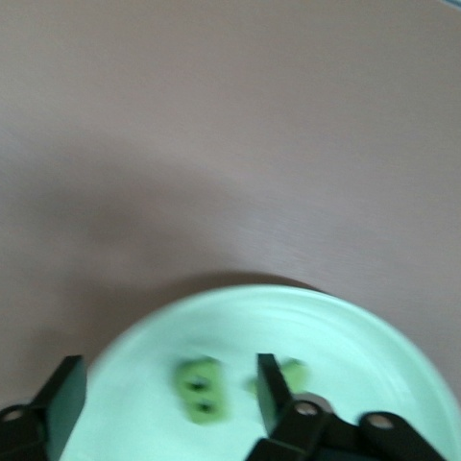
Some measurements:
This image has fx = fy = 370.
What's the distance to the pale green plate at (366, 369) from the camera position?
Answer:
18.7 centimeters
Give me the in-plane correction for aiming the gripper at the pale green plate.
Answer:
Right: 9.8 centimeters / down: 1.3 centimeters
